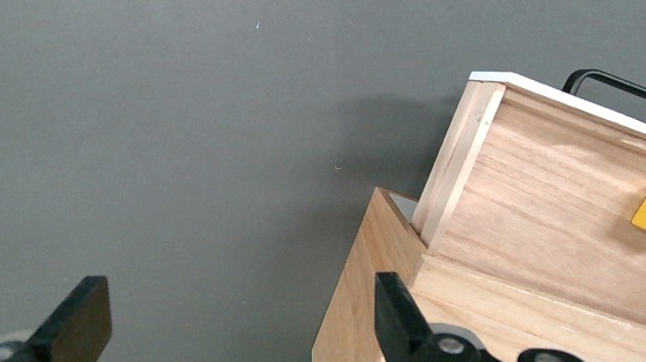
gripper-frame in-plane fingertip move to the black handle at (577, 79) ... 28.5cm right, 8.8cm up
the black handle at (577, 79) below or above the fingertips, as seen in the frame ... above
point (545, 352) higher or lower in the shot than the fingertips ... lower
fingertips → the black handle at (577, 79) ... 39.2cm
